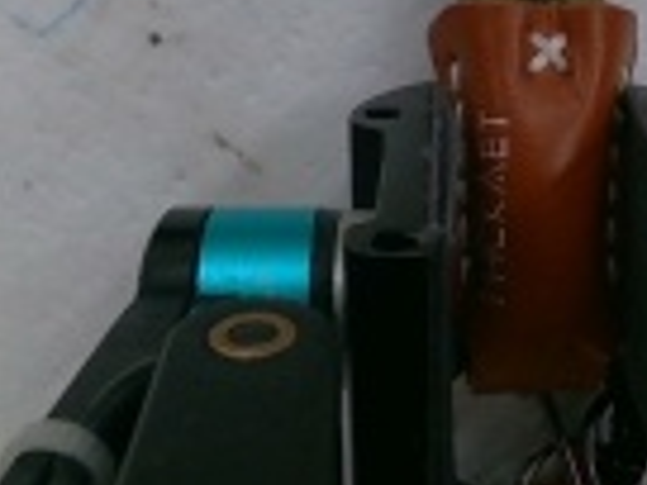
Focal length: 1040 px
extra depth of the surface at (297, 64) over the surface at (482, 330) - 0.027 meters
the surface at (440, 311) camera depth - 0.072 meters
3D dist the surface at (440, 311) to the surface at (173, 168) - 0.053 meters
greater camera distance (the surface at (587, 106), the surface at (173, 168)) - The surface at (173, 168)
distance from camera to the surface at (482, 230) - 0.085 meters
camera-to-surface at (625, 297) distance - 0.085 meters
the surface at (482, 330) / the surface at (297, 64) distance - 0.042 meters
